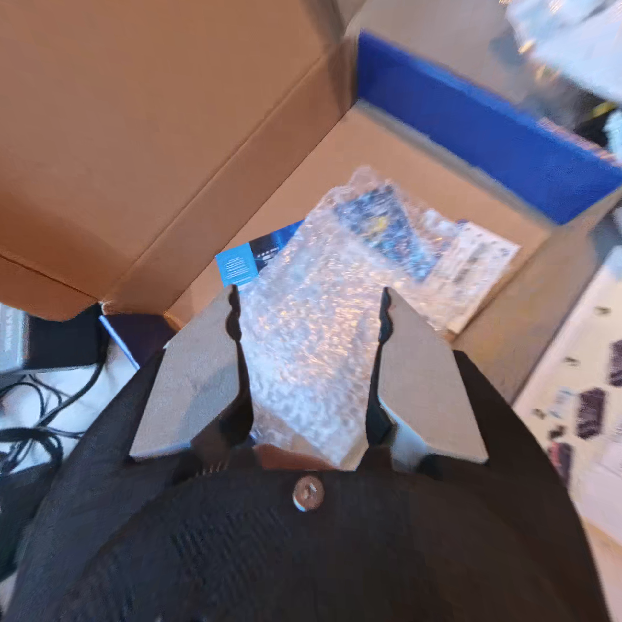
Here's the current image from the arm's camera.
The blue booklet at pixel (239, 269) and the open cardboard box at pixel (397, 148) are 19.2 centimeters apart.
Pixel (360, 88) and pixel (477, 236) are 18.1 centimeters apart.
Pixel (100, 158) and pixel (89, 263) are 7.9 centimeters apart.
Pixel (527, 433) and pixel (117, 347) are 33.7 centimeters apart.
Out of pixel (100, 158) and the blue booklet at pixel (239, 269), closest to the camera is pixel (100, 158).
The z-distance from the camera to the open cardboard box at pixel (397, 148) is 24.9 centimeters.
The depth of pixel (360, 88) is 25.2 centimeters.
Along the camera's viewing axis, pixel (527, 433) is 6.4 centimeters out.
